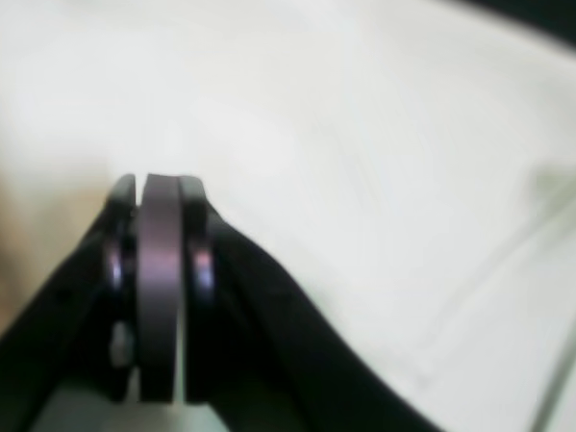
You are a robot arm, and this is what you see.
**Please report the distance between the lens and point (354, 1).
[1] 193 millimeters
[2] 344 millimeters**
1

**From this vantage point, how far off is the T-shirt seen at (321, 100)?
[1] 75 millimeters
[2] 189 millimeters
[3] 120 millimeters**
2

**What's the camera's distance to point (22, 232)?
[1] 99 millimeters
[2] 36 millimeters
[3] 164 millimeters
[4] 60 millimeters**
3

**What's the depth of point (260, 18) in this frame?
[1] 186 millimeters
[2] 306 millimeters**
1

